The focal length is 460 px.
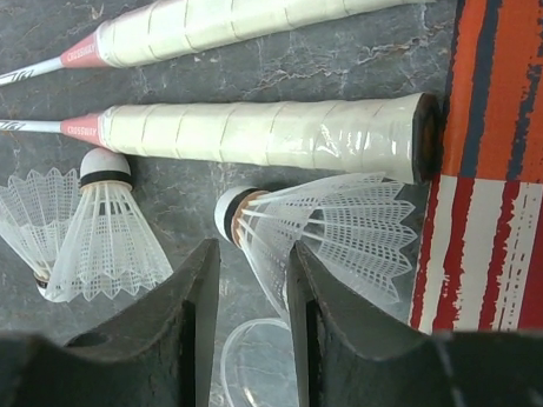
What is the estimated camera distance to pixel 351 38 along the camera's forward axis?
6.95 inches

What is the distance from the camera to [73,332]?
314mm

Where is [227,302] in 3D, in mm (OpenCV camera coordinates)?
(-22, 49, 231)

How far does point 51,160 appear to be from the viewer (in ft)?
0.986

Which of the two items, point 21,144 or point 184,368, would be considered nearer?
point 184,368

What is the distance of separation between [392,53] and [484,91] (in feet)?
0.129

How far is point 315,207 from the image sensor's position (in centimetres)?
17.0

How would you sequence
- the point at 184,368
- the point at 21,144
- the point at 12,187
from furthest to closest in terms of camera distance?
the point at 21,144
the point at 12,187
the point at 184,368

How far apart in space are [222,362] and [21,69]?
8.60 inches

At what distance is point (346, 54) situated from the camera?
0.585 ft

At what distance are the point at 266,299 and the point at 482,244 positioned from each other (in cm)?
10.2

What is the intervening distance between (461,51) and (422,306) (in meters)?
0.085

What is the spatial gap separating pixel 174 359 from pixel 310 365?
0.032 meters

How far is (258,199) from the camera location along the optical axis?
184mm

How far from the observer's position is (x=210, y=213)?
0.229 meters

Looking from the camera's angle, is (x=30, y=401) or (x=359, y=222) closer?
(x=30, y=401)

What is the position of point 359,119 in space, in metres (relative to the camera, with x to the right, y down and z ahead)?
(0.030, -0.029, 0.156)

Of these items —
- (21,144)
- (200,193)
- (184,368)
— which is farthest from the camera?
(21,144)

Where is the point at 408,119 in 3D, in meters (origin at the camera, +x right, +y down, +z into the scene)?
(0.043, -0.027, 0.145)

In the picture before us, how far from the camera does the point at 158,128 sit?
0.208 metres

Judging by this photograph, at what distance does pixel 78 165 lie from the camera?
284mm

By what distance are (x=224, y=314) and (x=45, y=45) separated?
0.207 metres

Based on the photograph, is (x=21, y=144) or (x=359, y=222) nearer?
(x=359, y=222)
